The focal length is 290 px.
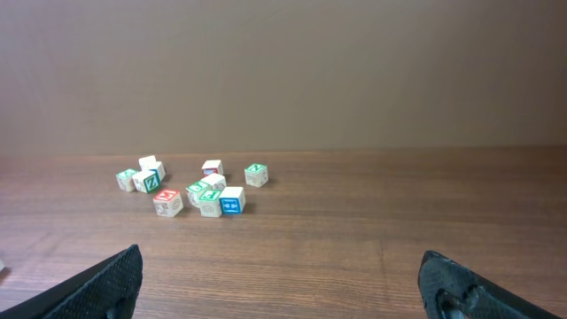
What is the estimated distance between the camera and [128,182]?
1.717 ft

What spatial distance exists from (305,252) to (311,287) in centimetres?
5.2

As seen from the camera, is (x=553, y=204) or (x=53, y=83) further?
(x=53, y=83)

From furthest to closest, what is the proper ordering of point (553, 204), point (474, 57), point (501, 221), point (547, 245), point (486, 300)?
point (474, 57)
point (553, 204)
point (501, 221)
point (547, 245)
point (486, 300)

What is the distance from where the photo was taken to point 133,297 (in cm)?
9.0

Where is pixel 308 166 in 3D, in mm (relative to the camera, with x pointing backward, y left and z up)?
(-567, -55, -14)

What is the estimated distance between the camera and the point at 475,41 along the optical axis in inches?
19.75

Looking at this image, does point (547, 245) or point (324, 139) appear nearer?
point (547, 245)

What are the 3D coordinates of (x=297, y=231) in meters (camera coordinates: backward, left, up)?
(-0.393, -0.023, -0.099)

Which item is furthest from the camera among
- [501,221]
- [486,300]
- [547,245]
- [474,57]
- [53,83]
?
[53,83]

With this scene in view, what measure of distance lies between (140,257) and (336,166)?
0.489 meters

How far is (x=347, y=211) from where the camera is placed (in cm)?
42.6

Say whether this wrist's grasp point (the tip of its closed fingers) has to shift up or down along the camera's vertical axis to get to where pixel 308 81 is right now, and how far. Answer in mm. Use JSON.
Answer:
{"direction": "up", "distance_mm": 187}

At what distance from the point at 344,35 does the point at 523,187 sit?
1.265 ft

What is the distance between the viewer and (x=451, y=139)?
0.589 meters

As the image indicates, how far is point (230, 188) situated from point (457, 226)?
324 mm

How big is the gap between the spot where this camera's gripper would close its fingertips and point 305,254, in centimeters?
27.2

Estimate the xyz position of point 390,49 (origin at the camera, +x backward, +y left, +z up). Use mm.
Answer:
(-523, -201, 201)

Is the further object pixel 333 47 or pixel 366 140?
pixel 366 140

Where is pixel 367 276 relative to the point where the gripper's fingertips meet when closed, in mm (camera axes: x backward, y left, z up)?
(-222, -96, -95)

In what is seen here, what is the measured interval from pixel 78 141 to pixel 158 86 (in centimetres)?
27.5

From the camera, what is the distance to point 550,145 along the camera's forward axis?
22.15 inches

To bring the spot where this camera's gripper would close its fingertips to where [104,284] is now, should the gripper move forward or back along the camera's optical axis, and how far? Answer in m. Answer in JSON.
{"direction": "back", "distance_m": 0.020}

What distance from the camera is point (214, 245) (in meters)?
0.382

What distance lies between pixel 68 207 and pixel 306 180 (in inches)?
16.40

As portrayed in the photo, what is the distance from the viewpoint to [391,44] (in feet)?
1.706

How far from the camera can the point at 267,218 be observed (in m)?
0.425
